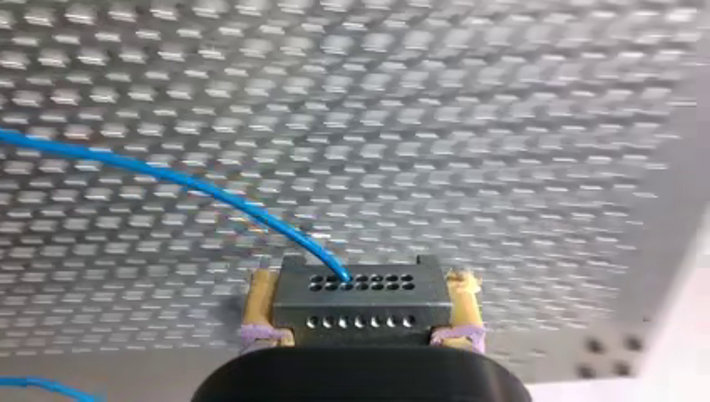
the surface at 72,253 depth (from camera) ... 0.31 meters
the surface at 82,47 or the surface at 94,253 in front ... the surface at 82,47
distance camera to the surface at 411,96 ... 0.25 meters
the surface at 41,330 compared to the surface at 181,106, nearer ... the surface at 181,106
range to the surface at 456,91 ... 0.24 meters
